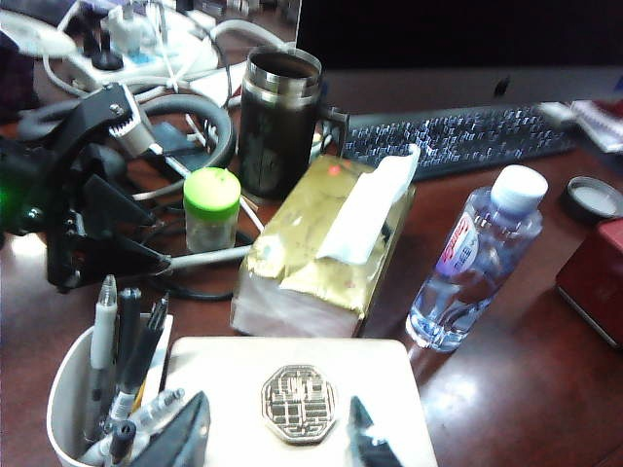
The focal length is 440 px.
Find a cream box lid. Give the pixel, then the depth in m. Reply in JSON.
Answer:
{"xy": [389, 390], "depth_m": 0.274}

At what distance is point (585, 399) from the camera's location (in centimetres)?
40.4

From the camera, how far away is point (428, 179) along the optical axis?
62.0 centimetres

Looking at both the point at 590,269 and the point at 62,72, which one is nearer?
the point at 590,269

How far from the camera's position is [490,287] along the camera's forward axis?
13.73 inches

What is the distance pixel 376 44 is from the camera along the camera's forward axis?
0.511m

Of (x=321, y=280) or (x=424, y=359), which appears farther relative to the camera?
(x=424, y=359)

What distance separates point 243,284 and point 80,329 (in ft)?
0.481

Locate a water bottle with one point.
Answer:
[472, 257]

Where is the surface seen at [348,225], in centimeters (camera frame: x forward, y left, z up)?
(34.7, -2.4, 0.5)

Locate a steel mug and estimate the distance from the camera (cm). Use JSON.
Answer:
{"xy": [277, 121], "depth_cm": 44.4}

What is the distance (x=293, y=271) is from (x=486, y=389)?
210 millimetres

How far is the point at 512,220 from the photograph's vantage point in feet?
1.035

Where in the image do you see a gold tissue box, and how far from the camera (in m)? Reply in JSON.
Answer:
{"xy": [321, 244], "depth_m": 0.349}

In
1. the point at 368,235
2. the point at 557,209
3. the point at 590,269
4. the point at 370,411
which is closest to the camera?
the point at 370,411

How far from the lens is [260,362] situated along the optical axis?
27.2cm

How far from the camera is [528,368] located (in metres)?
0.418

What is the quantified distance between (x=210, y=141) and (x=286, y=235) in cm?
25.8

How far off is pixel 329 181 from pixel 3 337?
0.978ft

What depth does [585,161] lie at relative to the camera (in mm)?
741

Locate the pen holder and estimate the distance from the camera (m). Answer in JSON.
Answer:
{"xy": [68, 410], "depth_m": 0.240}

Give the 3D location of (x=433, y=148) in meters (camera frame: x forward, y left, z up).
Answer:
(0.655, -0.172, 0.124)
